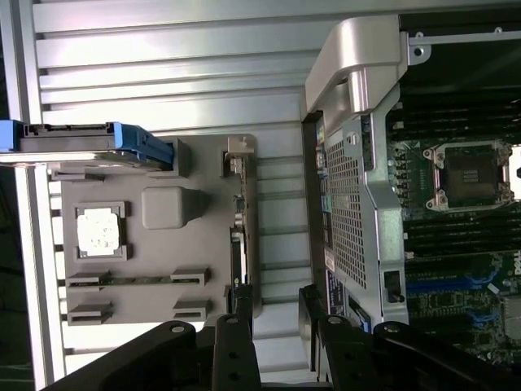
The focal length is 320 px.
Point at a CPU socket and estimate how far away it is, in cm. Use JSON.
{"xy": [469, 170], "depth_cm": 34.6}
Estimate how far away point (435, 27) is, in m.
0.194
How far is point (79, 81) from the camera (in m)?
0.361
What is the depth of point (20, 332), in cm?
121.5
